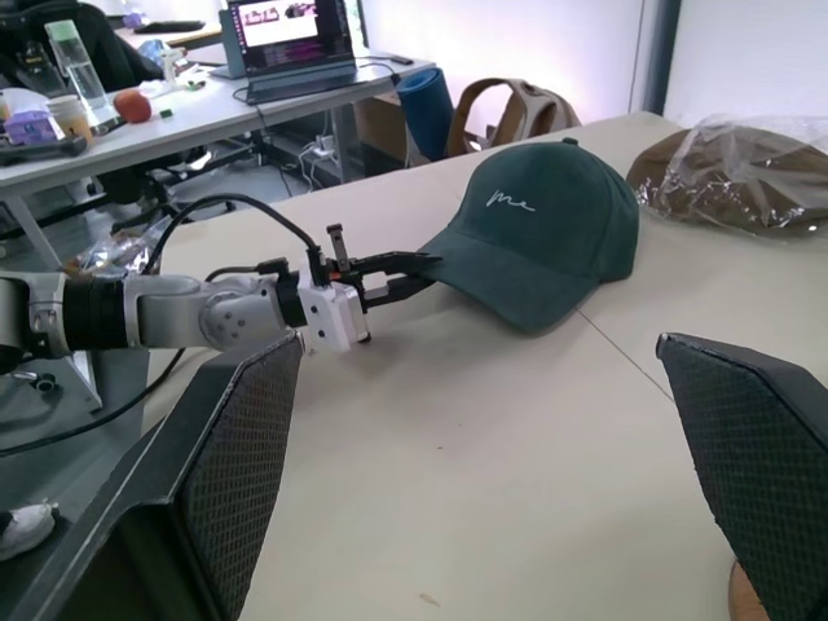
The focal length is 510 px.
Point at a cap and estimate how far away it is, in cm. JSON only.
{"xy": [541, 232], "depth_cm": 47.7}
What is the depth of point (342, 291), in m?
0.383
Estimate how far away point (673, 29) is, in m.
0.991
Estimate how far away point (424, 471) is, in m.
0.361
